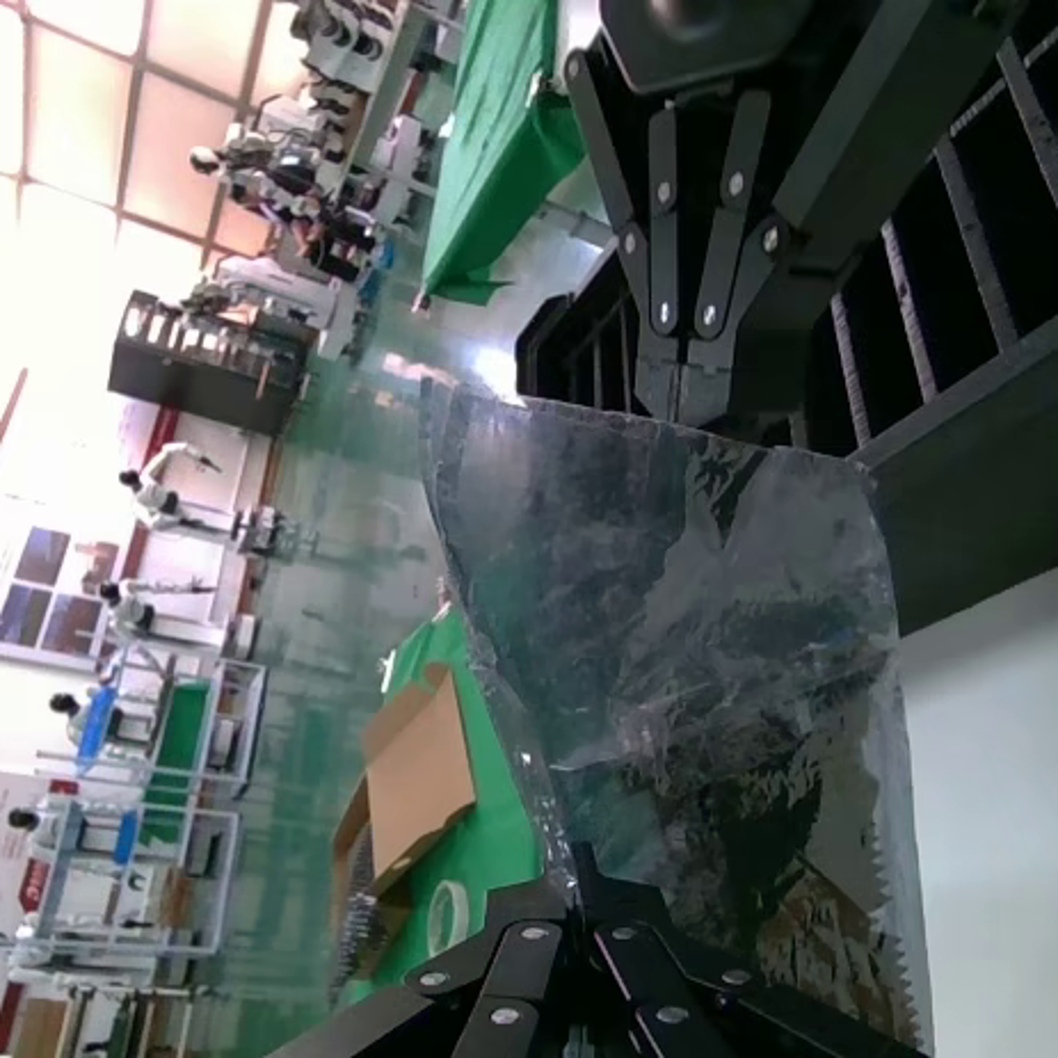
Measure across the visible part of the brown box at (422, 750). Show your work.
Real size ~ 32.0 cm
Edges: (378, 905), (447, 668)
Size in the image = sqrt((447 - 378)**2 + (905 - 668)**2) = 247 px
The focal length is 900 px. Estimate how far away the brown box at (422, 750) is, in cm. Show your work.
Distance = focal length * real size / size in the image = 900 * 32.0 / 247 = 116.6 cm
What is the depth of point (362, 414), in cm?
602.5
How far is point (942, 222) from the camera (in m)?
0.46
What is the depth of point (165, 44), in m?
6.47
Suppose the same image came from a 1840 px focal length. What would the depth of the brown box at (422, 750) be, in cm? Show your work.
Distance = focal length * real size / size in the image = 1840 * 32.0 / 247 = 238.4 cm
